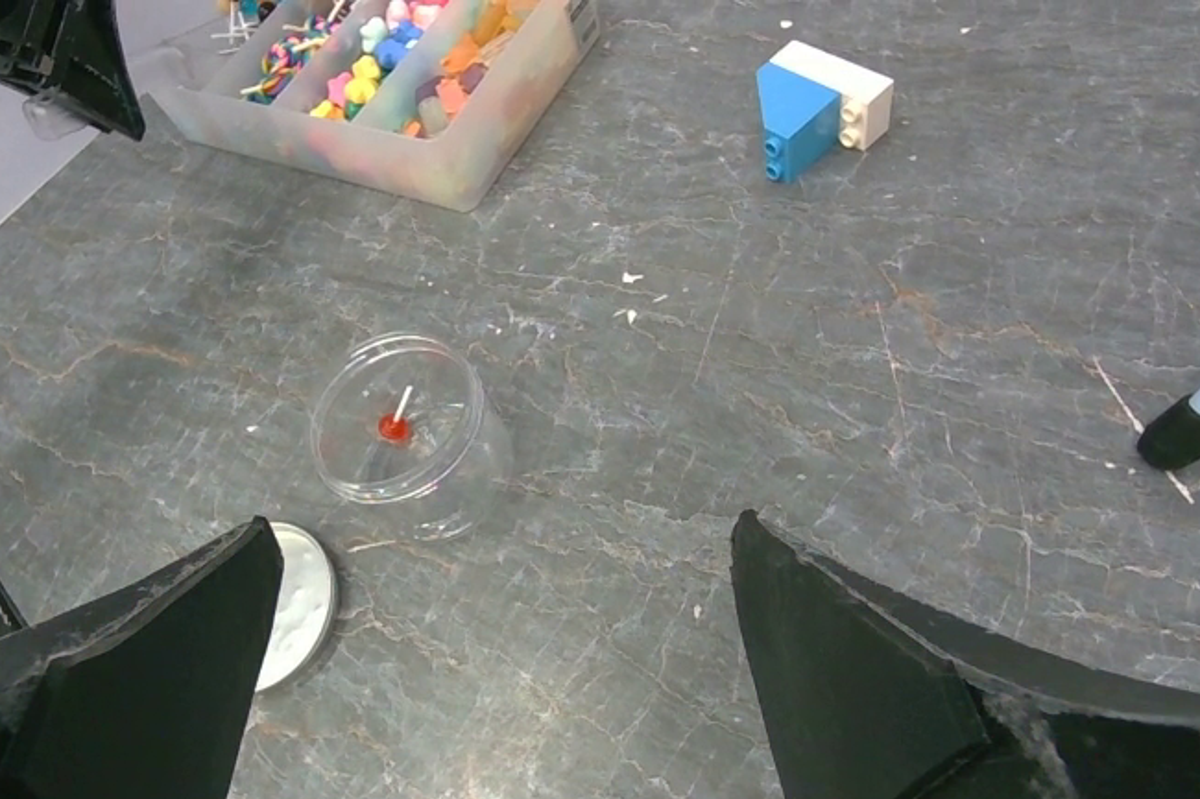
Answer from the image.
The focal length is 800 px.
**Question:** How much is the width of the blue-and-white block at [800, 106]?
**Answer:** approximately 4.0 cm

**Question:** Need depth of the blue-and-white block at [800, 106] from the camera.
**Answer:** approximately 40.2 cm

